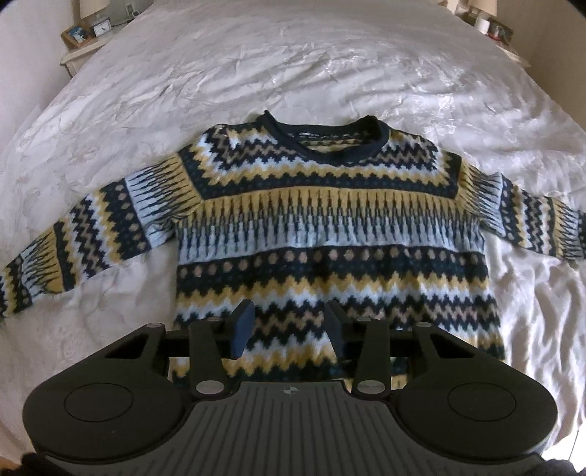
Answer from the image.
[request] Distance from point column 166, row 97 to point column 185, row 71?
(1) 4.3 inches
(2) 8.7 inches
[reply] (1)
[request] Find the distance between point column 72, row 214 and the camera.
(1) 11.2 inches
(2) 22.2 inches
(3) 5.6 inches
[reply] (1)
[request] How distant is point column 438, row 132 from point column 435, row 129? I need it in inches.
[reply] 0.4 inches
[request] Tell me how far into the scene point column 438, row 132 sits, measured from the camera.
(1) 14.9 inches
(2) 21.0 inches
(3) 10.6 inches
(4) 29.5 inches
[reply] (1)
[request] Under 5 inches from the camera, point column 266, row 300?
(1) Yes
(2) No
[reply] (2)
[request] Which one is farther, camera-wise: point column 185, row 71 or point column 296, row 288?
(1) point column 185, row 71
(2) point column 296, row 288
[reply] (1)
[request] Tell me the distance from the viewpoint to point column 166, row 97.
(1) 9.2 inches
(2) 16.2 inches
[reply] (2)
[request] Distance of point column 72, row 214 relative to point column 266, row 300?
(1) 20.1 inches
(2) 11.5 inches
[reply] (2)
